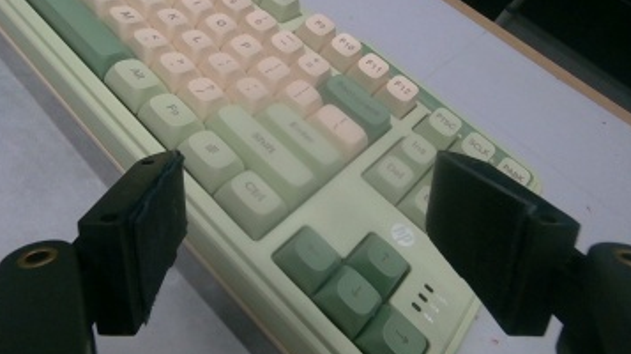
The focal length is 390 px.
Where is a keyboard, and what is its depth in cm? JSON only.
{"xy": [177, 46], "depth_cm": 18.0}
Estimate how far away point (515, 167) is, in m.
0.178
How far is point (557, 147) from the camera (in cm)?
28.4
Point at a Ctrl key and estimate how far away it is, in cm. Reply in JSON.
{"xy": [250, 200], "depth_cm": 13.6}
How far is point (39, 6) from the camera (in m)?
0.173
